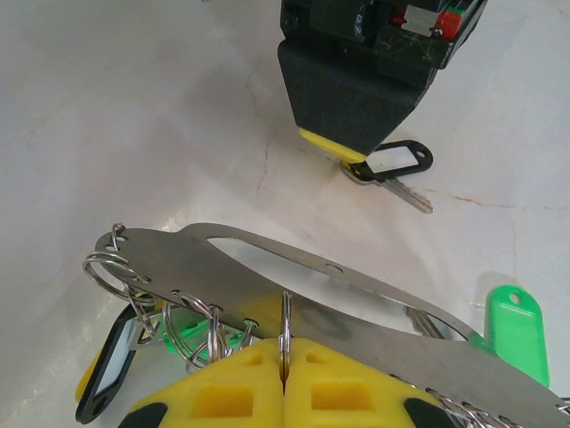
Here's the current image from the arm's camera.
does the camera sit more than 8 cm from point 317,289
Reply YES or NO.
YES
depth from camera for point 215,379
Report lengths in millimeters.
Its depth is about 72 mm.
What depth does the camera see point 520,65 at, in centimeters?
I'd estimate 27.3 cm.
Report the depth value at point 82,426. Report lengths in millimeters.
About 132 mm.
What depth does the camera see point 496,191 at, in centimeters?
The depth is 20.6 cm.
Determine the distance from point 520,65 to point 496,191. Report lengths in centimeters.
approx 12.8 cm
